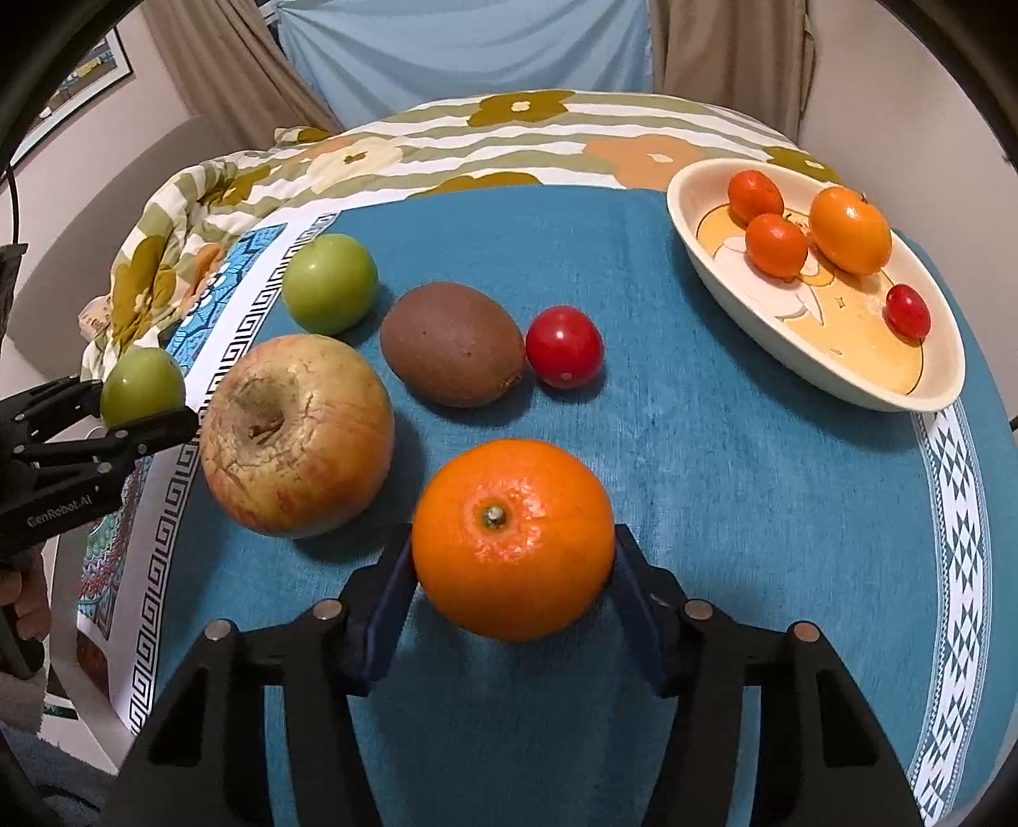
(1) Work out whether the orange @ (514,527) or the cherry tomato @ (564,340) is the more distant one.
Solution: the cherry tomato
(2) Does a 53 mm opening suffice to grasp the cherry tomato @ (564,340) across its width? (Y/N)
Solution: Y
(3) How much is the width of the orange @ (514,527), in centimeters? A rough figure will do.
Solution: 5 cm
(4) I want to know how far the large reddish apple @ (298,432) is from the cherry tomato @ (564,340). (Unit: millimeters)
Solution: 93 mm
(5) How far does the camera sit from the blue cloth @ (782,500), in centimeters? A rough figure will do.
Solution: 12 cm
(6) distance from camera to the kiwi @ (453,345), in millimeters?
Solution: 134 mm
